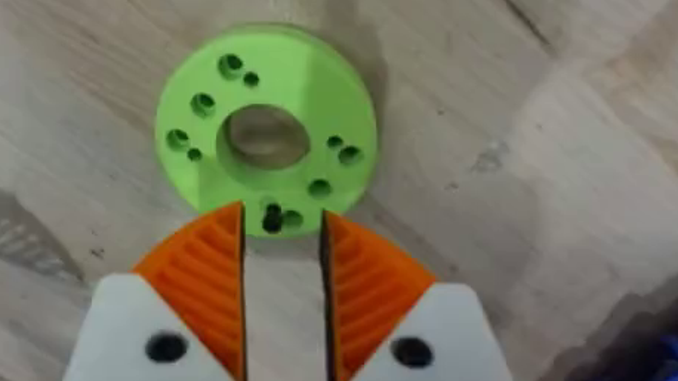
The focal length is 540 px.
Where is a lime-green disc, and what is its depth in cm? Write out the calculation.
Location: (264, 65)
Edges: (167, 81), (370, 177)
Span in pixels = √((370 - 167)² + (177 - 81)²) = 225 px
Physical span ≈ 8.6 cm
Depth = focal length · physical span / span in pixels = 540 · 8.6 / 225 = 20.6 cm
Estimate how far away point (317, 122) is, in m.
0.20
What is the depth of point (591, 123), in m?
0.21
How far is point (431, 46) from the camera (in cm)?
20.4
